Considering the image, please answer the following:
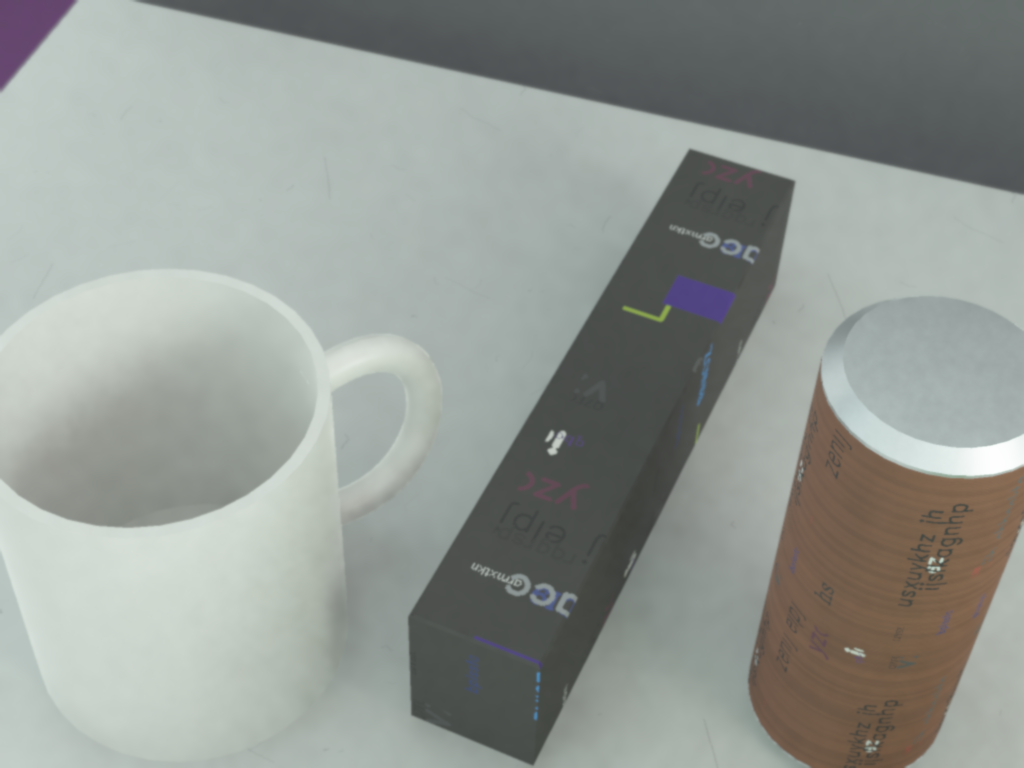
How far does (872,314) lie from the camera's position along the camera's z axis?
38.2 centimetres

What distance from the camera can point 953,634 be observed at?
404 mm

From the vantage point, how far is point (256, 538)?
0.397 meters

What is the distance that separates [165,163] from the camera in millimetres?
614

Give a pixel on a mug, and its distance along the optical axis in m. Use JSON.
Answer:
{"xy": [173, 445], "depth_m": 0.484}

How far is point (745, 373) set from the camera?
0.552 metres

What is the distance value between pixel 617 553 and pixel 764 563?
5.8 centimetres

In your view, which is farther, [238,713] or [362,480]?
[362,480]

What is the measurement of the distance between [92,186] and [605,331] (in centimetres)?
21.3

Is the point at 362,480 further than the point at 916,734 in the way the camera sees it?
Yes

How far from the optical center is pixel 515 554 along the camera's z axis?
1.447ft

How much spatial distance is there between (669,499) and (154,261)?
196 mm

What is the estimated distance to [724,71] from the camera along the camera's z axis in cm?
67.0

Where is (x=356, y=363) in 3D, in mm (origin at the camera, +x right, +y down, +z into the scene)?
(-40, -5, 437)

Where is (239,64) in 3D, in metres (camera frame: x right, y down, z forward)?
(-0.104, -0.122, 0.653)

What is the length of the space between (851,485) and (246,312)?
6.37 inches

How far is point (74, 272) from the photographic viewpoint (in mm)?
575

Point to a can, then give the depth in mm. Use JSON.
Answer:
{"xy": [892, 532], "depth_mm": 374}

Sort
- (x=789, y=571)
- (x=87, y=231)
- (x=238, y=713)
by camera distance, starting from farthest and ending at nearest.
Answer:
1. (x=87, y=231)
2. (x=238, y=713)
3. (x=789, y=571)
